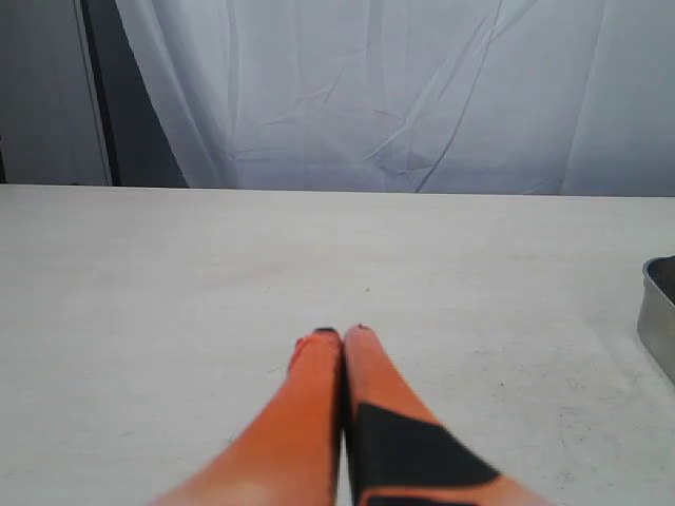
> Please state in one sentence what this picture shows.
The picture shows an orange and black gripper over a pale tabletop, with part of a metallic container at the right and a light hanging sheet in the background.
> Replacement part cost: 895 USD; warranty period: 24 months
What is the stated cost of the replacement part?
895 USD
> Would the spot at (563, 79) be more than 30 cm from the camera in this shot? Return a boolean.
True
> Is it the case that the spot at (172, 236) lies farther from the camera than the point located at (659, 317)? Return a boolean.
True
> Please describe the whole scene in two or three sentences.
Two orange and black gripper fingers extend from the bottom of the view over a pale, mostly bare tabletop. Part of a metallic container is visible at the right edge. A light, creased sheet hangs behind the table, with a grey surface to its left.
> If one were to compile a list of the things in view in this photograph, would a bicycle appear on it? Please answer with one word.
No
